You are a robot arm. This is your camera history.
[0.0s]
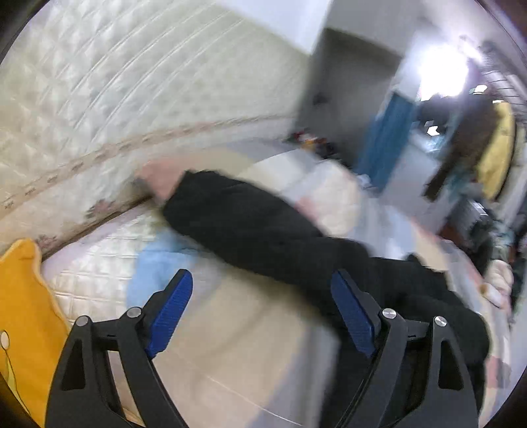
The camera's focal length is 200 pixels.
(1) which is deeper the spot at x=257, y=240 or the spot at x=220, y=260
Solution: The more distant is the spot at x=220, y=260.
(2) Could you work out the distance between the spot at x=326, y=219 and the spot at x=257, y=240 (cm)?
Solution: About 32.7 centimeters, straight-line.
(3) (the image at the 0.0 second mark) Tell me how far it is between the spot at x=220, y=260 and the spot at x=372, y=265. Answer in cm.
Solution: Approximately 25.9 centimeters.
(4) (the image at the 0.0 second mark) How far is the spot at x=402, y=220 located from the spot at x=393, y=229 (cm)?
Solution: Straight line: 14.0 centimeters.
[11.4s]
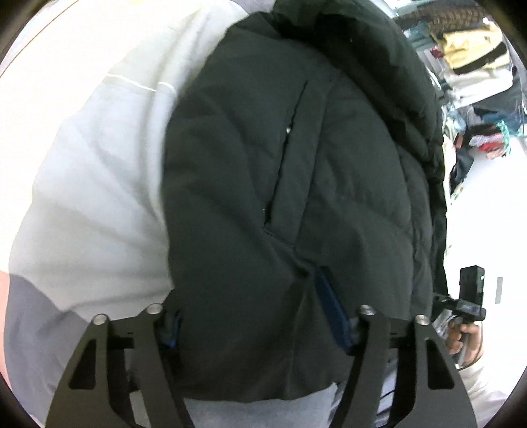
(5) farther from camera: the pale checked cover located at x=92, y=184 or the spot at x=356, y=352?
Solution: Probably the pale checked cover located at x=92, y=184.
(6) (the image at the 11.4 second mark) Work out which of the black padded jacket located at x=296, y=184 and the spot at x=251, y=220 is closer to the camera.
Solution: The spot at x=251, y=220 is closest.
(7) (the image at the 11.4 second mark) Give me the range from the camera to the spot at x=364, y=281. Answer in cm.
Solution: Roughly 13.3 centimeters.
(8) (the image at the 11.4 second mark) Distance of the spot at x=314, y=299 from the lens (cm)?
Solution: Approximately 11.0 centimeters.
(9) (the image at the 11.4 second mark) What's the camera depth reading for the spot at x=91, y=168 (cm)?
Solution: I'd estimate 10.5 centimeters.
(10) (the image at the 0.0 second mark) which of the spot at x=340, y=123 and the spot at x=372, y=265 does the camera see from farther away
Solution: It's the spot at x=340, y=123.
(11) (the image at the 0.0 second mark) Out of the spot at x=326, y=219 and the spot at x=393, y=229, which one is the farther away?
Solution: The spot at x=393, y=229 lies farther out.
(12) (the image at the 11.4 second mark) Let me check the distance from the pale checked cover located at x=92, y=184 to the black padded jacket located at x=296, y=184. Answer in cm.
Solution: It's about 14.6 centimeters.
